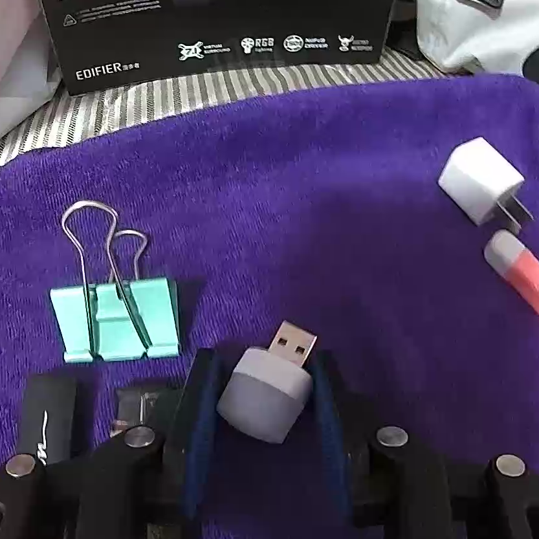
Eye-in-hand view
Q1. If the teal binder clip tows the white charger behind it, which way is the pair heading in the image, right or left? Return JSON.
A1. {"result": "left"}

Q2. From the camera's view, which side of the white charger should I push, right or left, to slide it toward the teal binder clip? Return JSON.
A2. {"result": "right"}

